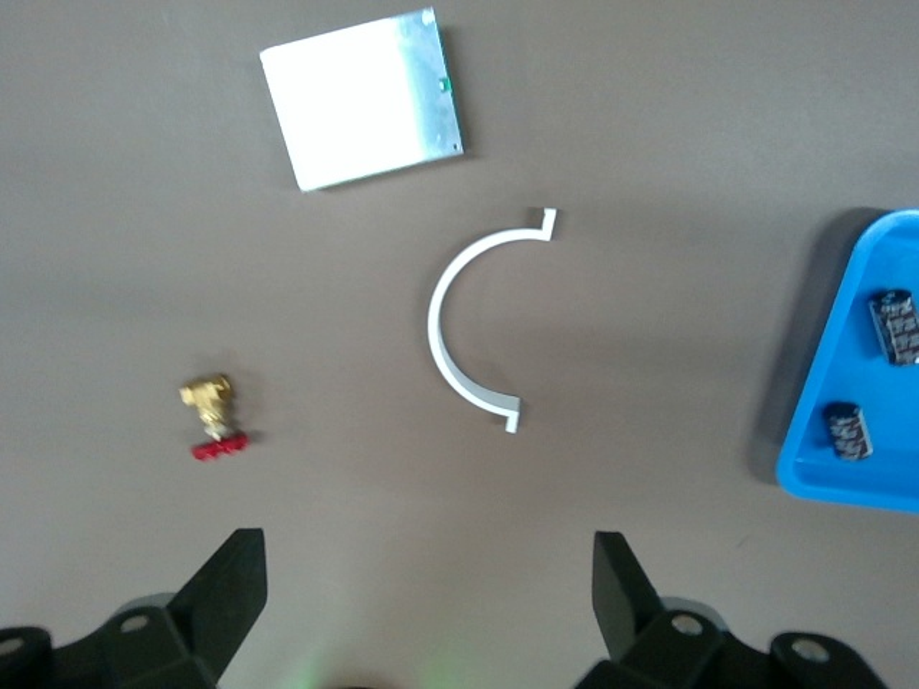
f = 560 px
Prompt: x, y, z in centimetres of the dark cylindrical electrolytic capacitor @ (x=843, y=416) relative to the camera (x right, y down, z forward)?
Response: (33.4, 5.8, 48.5)

